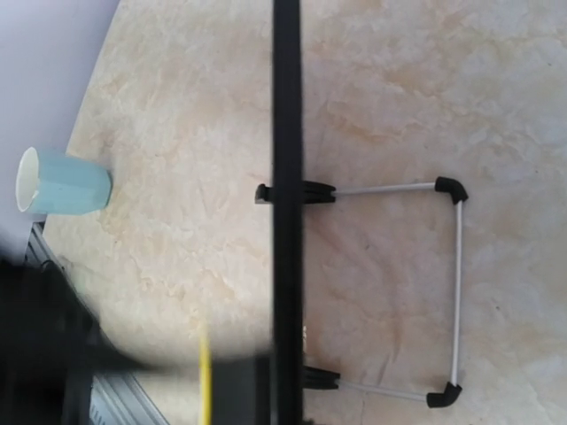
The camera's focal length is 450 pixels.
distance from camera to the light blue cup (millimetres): 512
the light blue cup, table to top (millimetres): 114
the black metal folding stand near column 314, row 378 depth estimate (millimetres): 352
